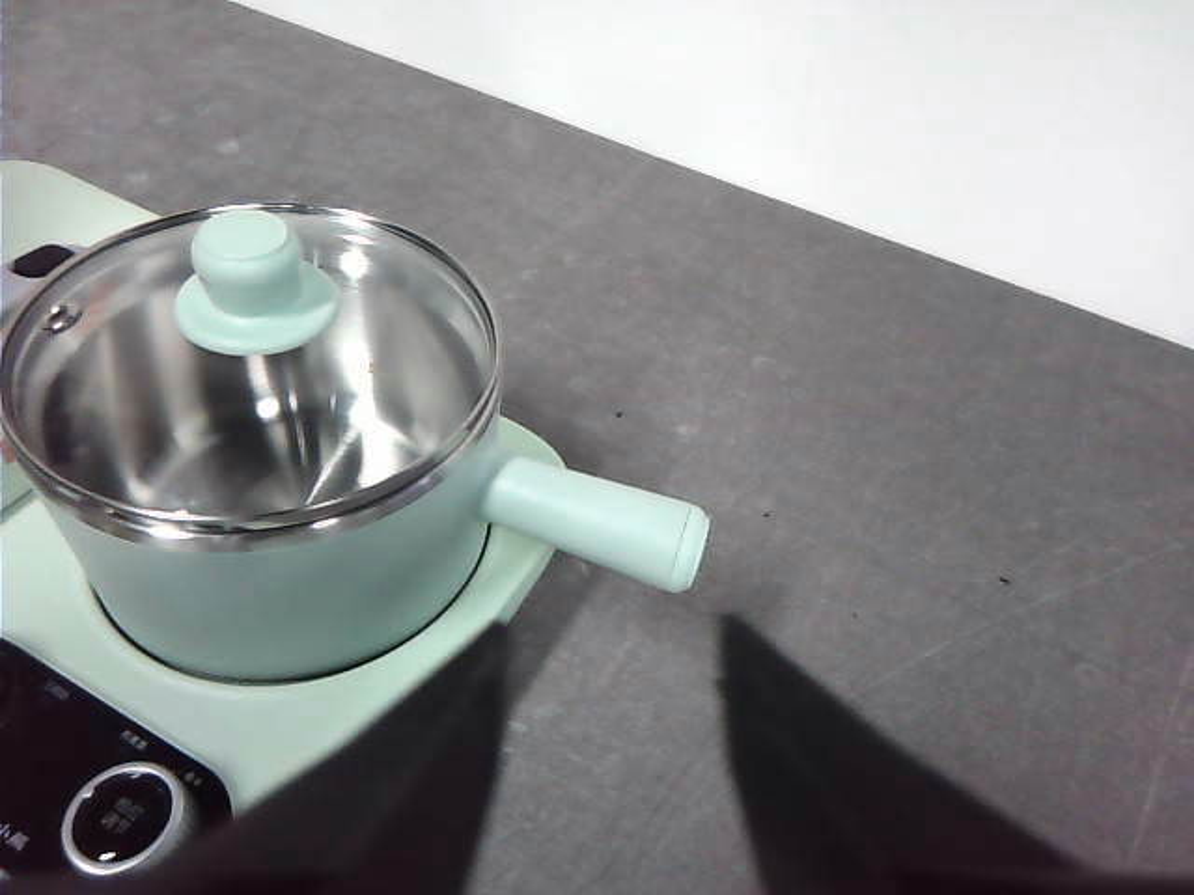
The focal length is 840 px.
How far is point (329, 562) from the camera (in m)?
0.256
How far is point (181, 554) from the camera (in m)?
0.240
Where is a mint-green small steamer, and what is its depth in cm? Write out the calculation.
Pixel: (250, 390)
Edge pixels: (293, 206), (396, 644)
Size in pixels = sqrt((396 - 293)^2 + (644 - 206)^2) = 450 px
Actual size: about 16.7 cm
Distance from the camera = focal length * actual size / size in pixels = 840 * 16.7 / 450 = 31.2 cm
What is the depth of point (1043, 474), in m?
0.509
